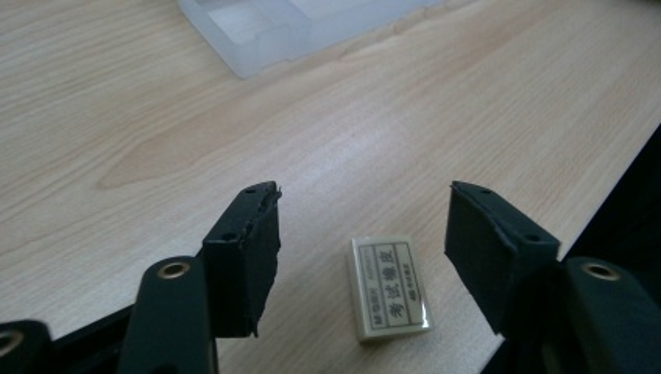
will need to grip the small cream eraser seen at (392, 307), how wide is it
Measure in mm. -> 23 mm.
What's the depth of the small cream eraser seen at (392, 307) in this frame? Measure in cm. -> 10.9 cm.
